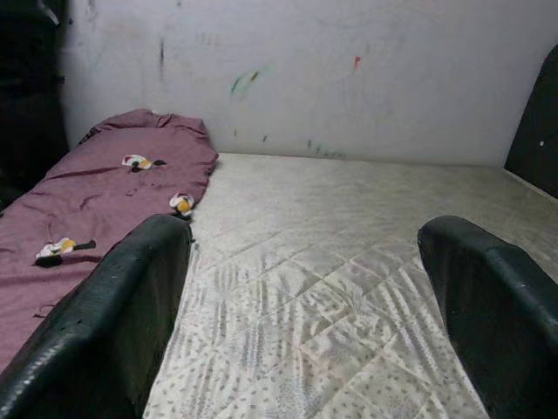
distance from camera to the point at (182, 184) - 105.1 centimeters
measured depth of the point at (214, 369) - 54.2 centimeters
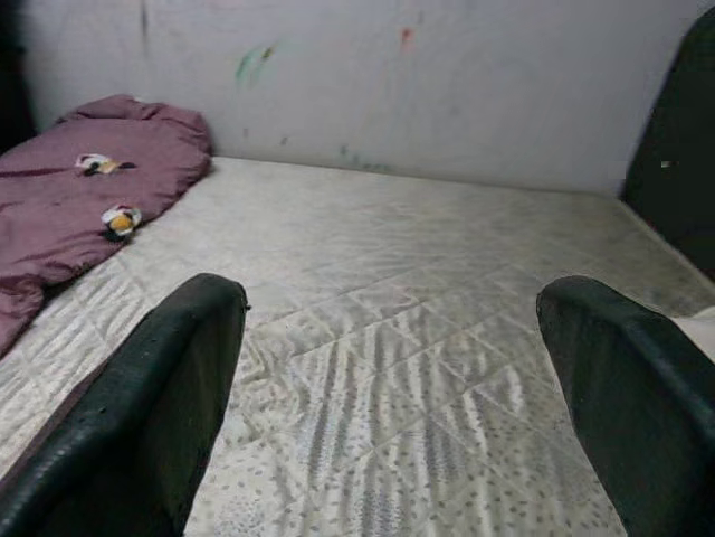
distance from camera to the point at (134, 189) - 106.0 centimeters
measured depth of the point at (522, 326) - 78.9 centimeters
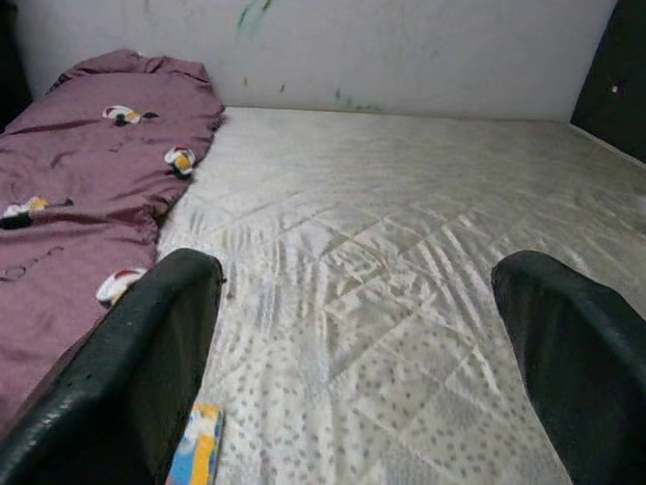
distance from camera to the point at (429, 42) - 133.6 centimeters
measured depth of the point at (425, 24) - 130.8 centimeters
